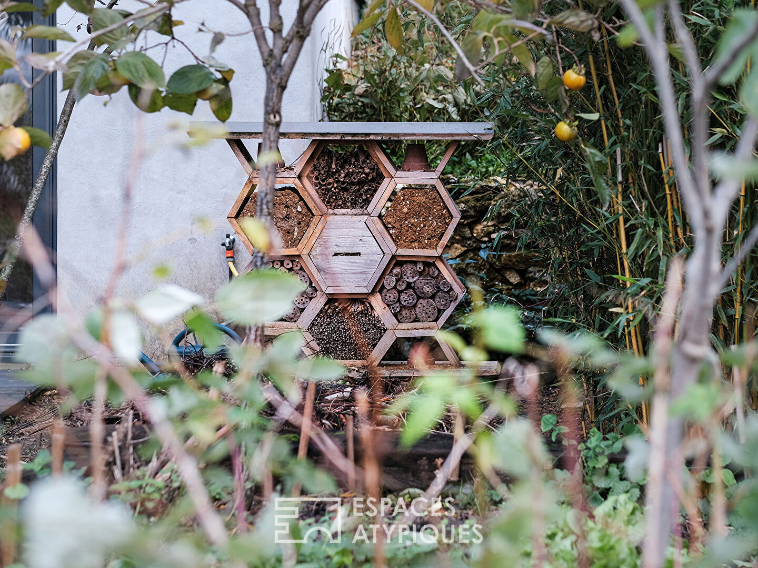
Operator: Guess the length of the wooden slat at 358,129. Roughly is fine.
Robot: Lengthwise, the wooden slat at 358,129 comes in at around 1.1 metres.
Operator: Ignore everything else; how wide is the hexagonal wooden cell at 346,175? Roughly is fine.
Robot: The real-world width of the hexagonal wooden cell at 346,175 is close to 0.4 metres.
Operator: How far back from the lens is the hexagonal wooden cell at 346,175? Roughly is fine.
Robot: The hexagonal wooden cell at 346,175 lies at roughly 3.3 metres from the camera.
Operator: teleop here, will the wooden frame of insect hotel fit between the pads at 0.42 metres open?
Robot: no
